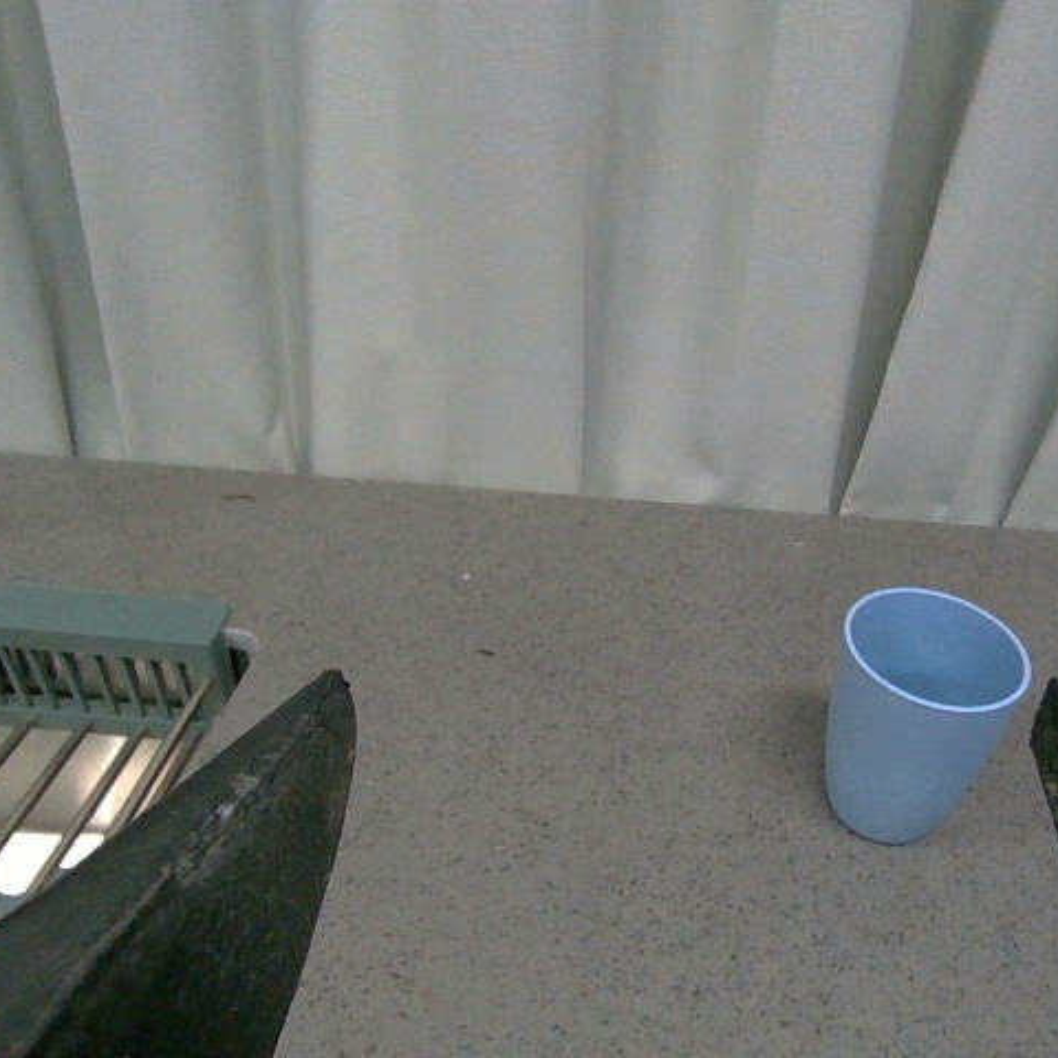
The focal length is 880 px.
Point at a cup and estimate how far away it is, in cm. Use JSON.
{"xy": [924, 715], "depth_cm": 35.2}
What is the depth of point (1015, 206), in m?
0.532
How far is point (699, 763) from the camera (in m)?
0.453
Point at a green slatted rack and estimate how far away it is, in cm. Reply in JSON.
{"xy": [60, 660], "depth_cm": 50.3}
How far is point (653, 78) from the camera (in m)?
0.514
